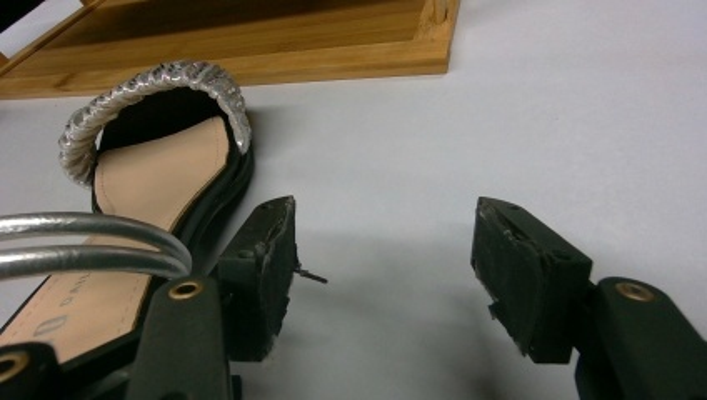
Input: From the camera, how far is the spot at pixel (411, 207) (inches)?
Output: 5.7
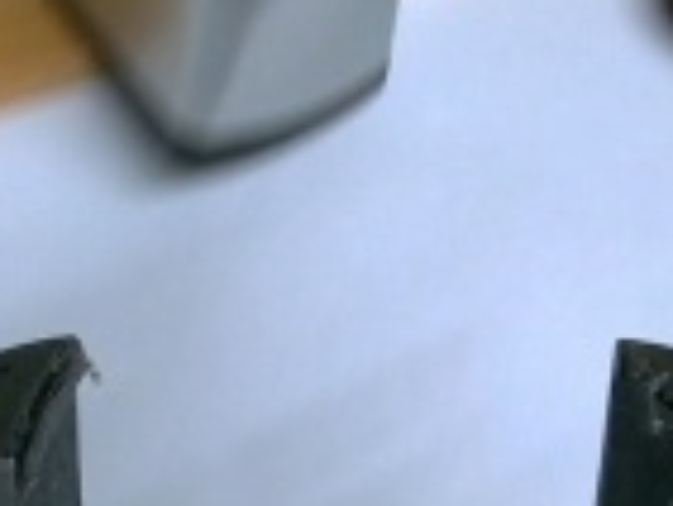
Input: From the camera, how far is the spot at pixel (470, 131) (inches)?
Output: 9.0
